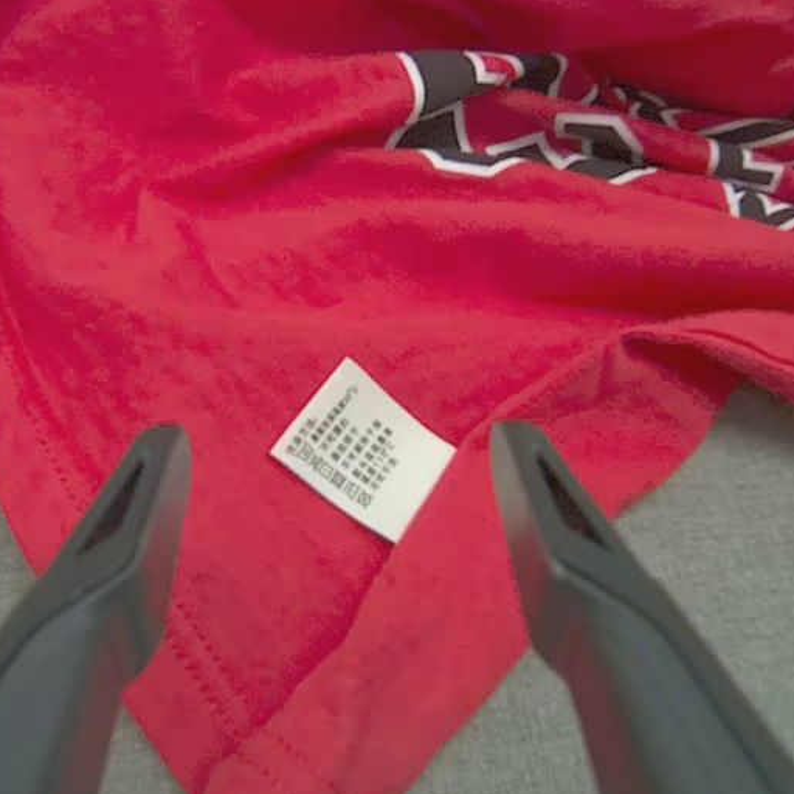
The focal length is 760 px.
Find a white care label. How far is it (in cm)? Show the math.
Location: (363, 450)
Endpoints: (307, 405), (425, 500)
Apparent span = √((425 − 307)² + (500 − 405)²) = 151 px
Actual span ≈ 3.1 cm
Distance = focal length × actual span / apparent span = 760 × 3.1 / 151 = 15.6 cm
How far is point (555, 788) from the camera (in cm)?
14.3
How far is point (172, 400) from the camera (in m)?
0.153
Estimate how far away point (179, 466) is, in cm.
10.0
